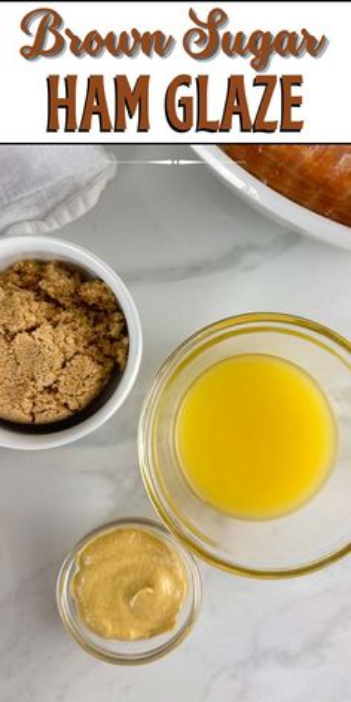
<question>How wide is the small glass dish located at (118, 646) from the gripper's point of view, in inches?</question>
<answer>Approximately 2.5in.</answer>
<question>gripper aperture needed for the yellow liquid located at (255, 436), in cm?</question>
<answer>Close to 7.0cm.</answer>
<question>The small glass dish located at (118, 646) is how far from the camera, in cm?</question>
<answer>It's 65.7cm away.</answer>
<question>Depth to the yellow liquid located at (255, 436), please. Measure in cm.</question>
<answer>Roughly 63.2cm from the viewpoint.</answer>
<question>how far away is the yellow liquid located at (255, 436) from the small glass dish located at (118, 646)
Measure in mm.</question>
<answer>roughly 115mm</answer>
